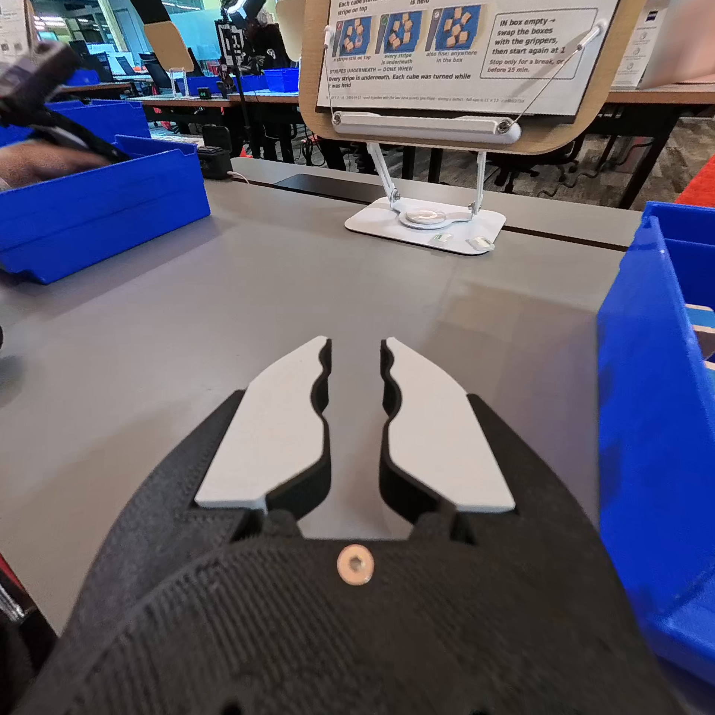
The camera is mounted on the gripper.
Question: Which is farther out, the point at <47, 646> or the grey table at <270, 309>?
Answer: The grey table at <270, 309>

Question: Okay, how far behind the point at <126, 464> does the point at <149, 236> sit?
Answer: 250 mm

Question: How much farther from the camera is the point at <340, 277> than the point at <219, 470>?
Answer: 301 mm

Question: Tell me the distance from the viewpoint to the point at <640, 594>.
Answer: 117 mm

